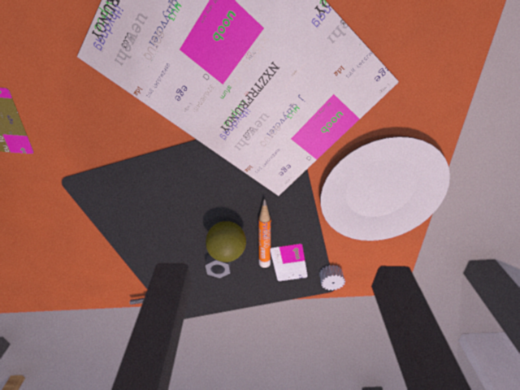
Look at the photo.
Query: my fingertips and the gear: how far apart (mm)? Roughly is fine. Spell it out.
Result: Four hundred twenty-five millimetres
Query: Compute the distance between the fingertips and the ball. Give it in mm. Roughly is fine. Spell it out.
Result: Three hundred nine millimetres
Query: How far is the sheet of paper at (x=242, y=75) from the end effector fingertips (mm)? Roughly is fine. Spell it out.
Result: Two hundred eighty millimetres
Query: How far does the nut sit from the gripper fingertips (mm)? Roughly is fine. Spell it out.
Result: Four hundred nineteen millimetres
